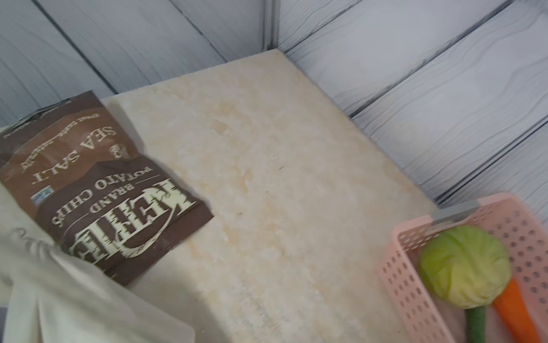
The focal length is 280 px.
What's the distance from my viewpoint to the spot at (289, 296)? Reply in plain English.

Roughly 33.5 cm from the viewpoint.

Compute the depth of the spot at (468, 254) in camera coordinates. Reply in plain English.

Approximately 29.5 cm.

camera to the spot at (423, 153) distance pls
Reply in plain English.

46.1 cm.

At what distance from the camera does the spot at (192, 213) appear? Reply in plain English.

38.5 cm, roughly.

Roughly how far is the spot at (344, 73) from the spot at (423, 153) in the actual scene? Reply in plain English.

roughly 20.8 cm

Report the depth value at the spot at (368, 201). Reply in plain English.

It's roughly 43.5 cm from the lens.

Range to the spot at (344, 73)? Reply in plain English.

I'd say 56.3 cm.

From the camera, how far is the spot at (348, 170)? Reply in plain English.

It's roughly 47.2 cm from the lens.

